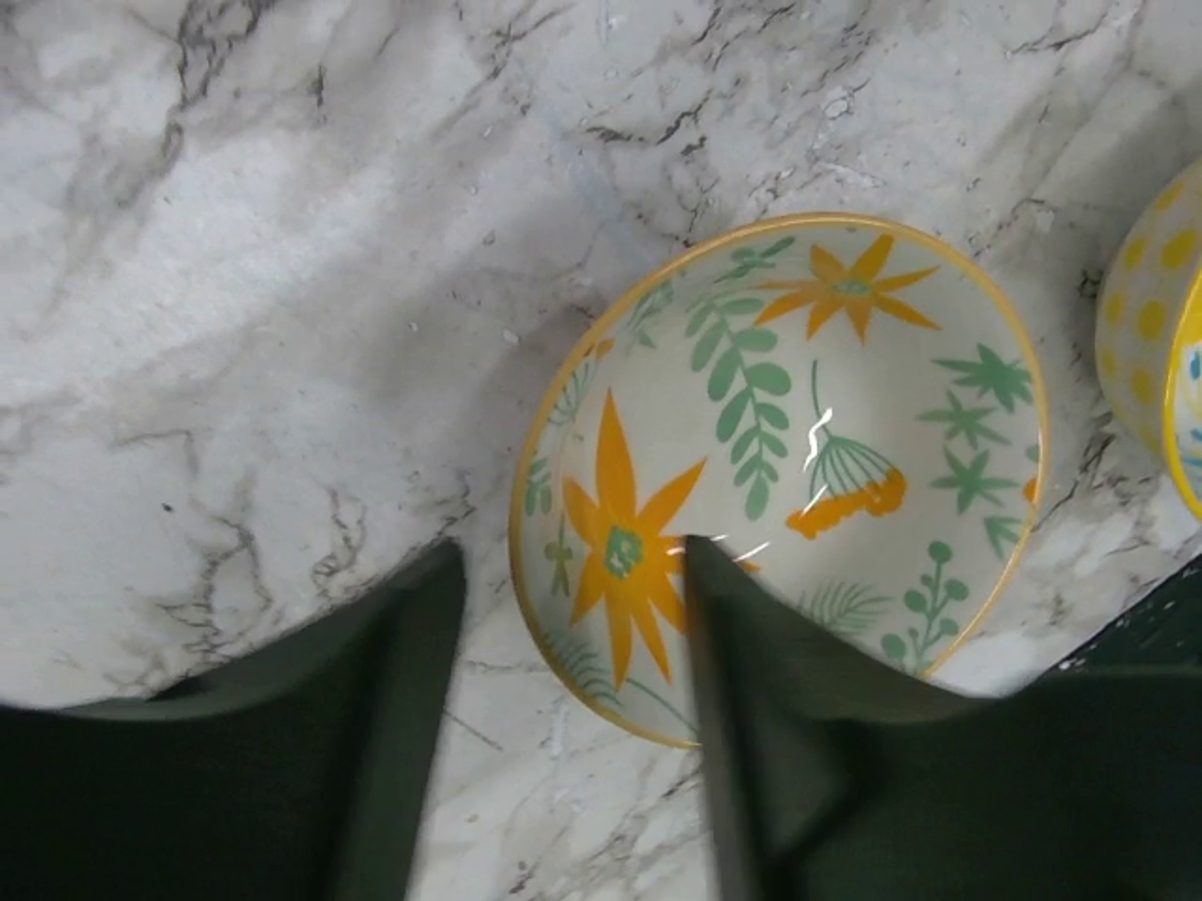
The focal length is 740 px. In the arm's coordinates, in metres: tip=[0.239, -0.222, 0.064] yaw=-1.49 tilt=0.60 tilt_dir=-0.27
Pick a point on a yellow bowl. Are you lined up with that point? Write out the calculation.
Yellow bowl: pixel (1150, 310)
Where the gripper would land if lowered vertically: (563, 533)
Offset right in the image ≈ 0.139 m
Offset up in the image ≈ 0.044 m
Image right, in the arm's axes = (cos(yaw), sin(yaw)) = (cos(-1.49), sin(-1.49)) = (0.081, -0.997)
Image up, in the arm's axes = (-sin(yaw), cos(yaw)) = (0.997, 0.081)
Move = offset right * image right + offset up * image up = 0.139 * (0.081, -0.997) + 0.044 * (0.997, 0.081) = (0.055, -0.135) m
Target = tip + move = (0.239, -0.222) + (0.055, -0.135) = (0.294, -0.357) m
Length of the move = sqrt(0.055^2 + (-0.135)^2) = 0.146 m
Lined up (within 0.02 m)? 0.146 >= 0.02, so no
